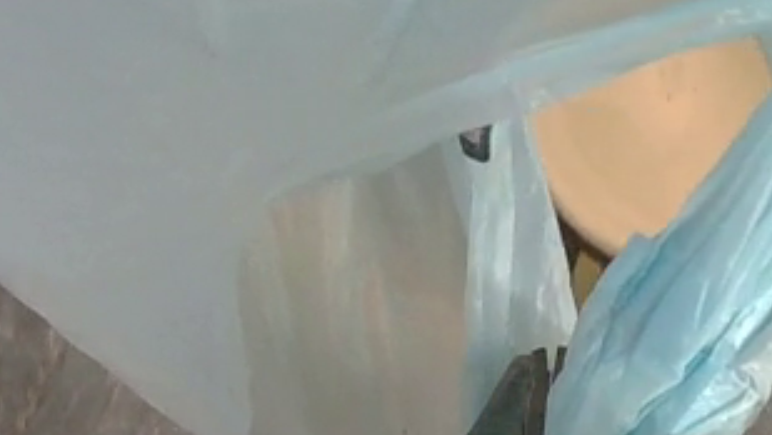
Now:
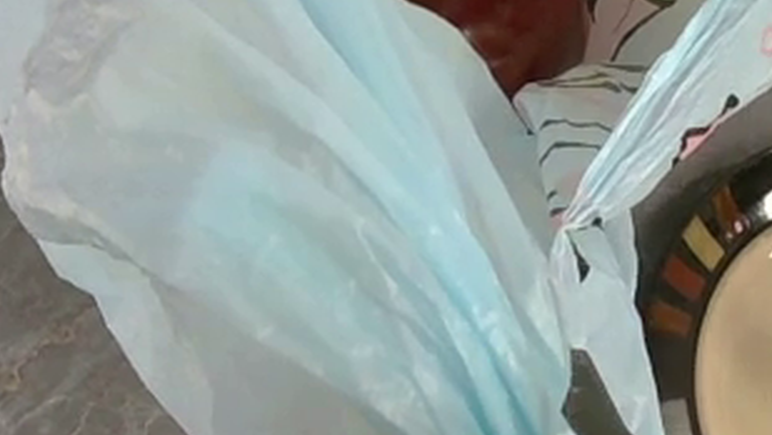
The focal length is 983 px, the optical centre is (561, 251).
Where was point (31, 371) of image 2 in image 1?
out of view
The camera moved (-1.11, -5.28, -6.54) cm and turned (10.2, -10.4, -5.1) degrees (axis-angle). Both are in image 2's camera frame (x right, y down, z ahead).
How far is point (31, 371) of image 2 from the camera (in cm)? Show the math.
Same point in image 1: out of view, so can't triangulate
Depth by eye: about 33.6 cm
